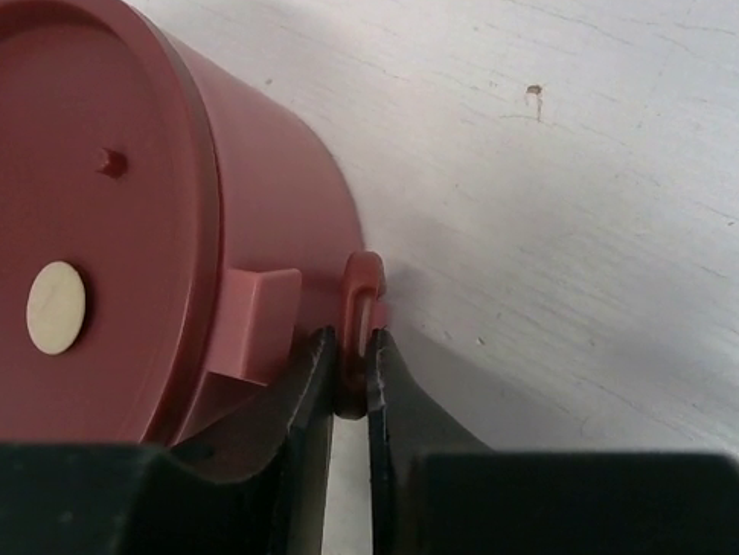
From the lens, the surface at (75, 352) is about 5 inches away.
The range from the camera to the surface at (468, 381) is 6 inches.
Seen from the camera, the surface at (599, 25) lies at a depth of 6 inches.
